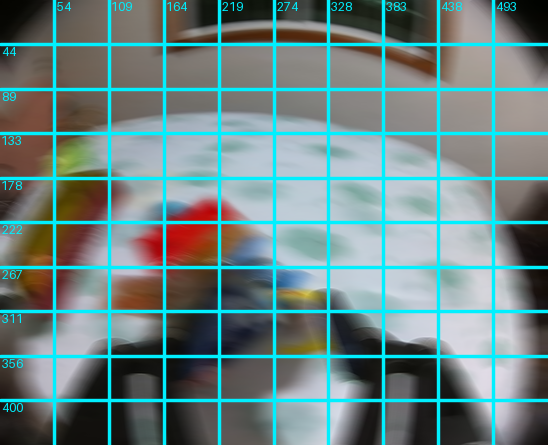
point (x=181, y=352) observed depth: 6.5 cm
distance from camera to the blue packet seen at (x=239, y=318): 15.7 cm
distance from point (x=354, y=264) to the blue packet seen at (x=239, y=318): 12.8 cm
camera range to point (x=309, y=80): 82.9 cm
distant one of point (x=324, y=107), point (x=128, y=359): point (x=324, y=107)
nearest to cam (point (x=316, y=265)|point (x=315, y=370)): point (x=315, y=370)
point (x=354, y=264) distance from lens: 20.6 cm
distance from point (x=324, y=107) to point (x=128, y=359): 117.7 cm
